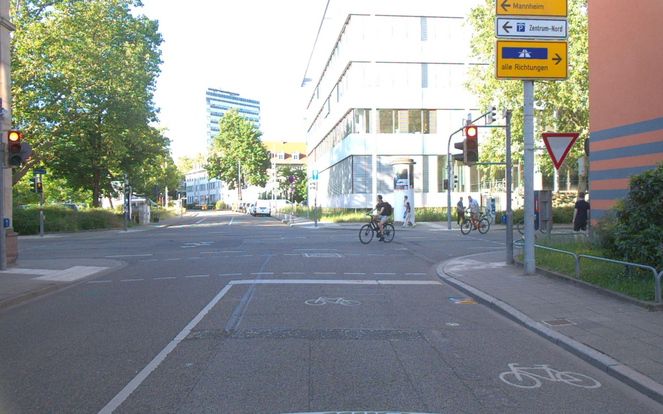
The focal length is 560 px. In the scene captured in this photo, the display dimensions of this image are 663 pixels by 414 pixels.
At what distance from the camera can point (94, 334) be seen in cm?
713

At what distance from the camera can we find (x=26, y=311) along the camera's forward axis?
907 centimetres

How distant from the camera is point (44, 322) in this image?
814 cm

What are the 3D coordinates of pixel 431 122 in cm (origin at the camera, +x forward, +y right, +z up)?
(4798, 859, 689)

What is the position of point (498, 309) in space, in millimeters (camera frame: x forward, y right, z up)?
(8688, 2603, -1512)

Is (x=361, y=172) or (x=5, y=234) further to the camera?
(x=361, y=172)

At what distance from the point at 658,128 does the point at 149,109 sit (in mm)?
32547

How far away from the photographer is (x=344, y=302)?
354 inches

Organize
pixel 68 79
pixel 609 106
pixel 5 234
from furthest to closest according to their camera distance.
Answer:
pixel 68 79 → pixel 609 106 → pixel 5 234

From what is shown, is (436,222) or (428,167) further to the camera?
(428,167)

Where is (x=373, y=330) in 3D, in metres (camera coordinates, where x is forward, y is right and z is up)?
(7.05, 0.53, -1.48)

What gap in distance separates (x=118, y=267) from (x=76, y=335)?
852cm

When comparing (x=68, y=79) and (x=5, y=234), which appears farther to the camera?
(x=68, y=79)

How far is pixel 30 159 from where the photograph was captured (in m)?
13.8

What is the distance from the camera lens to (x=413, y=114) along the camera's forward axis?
174 feet

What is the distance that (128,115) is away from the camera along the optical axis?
34.6 meters

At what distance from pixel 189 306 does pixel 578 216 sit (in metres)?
14.5

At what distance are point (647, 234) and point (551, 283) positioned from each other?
188 cm

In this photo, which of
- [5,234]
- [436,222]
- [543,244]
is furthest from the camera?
[436,222]

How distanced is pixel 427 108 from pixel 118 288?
39649 mm

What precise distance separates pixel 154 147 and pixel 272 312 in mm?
39060

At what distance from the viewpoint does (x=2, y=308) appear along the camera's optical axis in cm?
923

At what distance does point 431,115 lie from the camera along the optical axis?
48.0 metres
